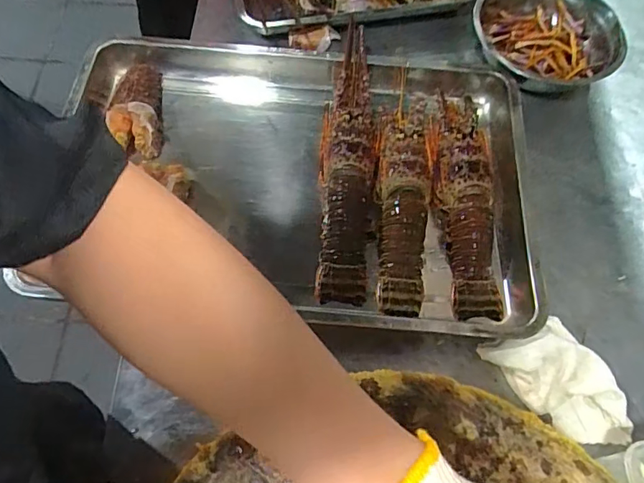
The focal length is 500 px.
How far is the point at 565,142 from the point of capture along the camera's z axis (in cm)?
68.1

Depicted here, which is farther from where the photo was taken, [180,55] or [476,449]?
[180,55]

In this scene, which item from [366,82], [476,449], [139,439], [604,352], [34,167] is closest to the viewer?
[34,167]

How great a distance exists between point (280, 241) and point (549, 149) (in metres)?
0.381

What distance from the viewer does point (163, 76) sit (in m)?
0.689

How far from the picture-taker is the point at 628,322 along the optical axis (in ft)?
1.905

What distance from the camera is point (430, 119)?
661 mm

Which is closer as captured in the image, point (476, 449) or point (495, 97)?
point (476, 449)

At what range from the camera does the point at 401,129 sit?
617 millimetres

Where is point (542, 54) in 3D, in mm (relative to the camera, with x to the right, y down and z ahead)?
(318, -270, 721)

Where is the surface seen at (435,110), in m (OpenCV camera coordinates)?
(0.149, -0.173, 0.658)

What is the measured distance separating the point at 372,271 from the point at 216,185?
0.747 feet

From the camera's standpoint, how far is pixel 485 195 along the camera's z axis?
58.4 centimetres

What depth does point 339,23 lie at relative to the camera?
2.316ft

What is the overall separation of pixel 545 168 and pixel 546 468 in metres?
0.407

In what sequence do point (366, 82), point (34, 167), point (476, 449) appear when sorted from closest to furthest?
1. point (34, 167)
2. point (476, 449)
3. point (366, 82)

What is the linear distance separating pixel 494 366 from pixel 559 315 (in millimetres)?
105

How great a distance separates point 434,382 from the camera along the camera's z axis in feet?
1.331

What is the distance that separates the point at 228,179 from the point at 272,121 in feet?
0.343

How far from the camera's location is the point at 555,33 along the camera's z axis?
73.4 centimetres

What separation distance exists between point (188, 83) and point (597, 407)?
64.5 cm

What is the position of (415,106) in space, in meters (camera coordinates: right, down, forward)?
(0.125, -0.179, 0.665)

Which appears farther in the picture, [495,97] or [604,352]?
[495,97]
